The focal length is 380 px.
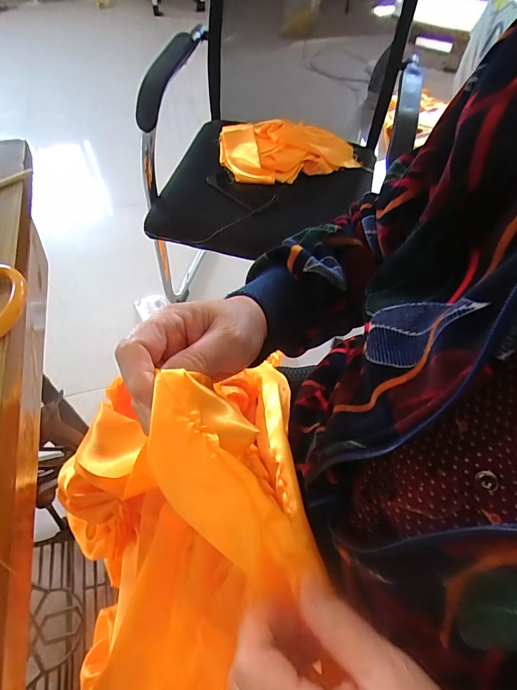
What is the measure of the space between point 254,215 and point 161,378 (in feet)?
2.285

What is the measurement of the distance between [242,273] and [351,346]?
2.627 feet

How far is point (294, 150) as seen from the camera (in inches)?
35.51

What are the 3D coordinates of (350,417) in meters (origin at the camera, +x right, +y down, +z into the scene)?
(0.064, 0.050, 0.265)

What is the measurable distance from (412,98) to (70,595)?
3.823ft

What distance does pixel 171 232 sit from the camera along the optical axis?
2.727ft

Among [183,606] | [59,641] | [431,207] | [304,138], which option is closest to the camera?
[431,207]

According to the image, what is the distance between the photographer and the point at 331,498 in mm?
313

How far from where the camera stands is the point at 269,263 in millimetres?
318

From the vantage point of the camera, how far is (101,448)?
437mm

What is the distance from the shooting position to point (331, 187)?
89.7cm

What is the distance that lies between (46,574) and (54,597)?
0.187 feet

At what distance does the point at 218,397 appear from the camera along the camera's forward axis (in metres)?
0.226

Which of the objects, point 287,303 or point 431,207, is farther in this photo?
point 287,303

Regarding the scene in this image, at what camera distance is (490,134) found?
0.668 feet

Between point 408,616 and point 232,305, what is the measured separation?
0.713 feet

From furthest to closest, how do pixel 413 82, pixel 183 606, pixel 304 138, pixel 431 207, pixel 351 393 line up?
pixel 304 138, pixel 413 82, pixel 183 606, pixel 351 393, pixel 431 207

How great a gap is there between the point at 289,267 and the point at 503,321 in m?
0.173

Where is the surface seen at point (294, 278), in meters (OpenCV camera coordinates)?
(0.028, -0.052, 0.300)

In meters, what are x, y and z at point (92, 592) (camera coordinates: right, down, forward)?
(-0.328, 0.489, 0.745)

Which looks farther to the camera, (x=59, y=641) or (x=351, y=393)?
(x=59, y=641)

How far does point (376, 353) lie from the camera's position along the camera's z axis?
256mm

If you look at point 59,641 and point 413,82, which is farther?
point 413,82
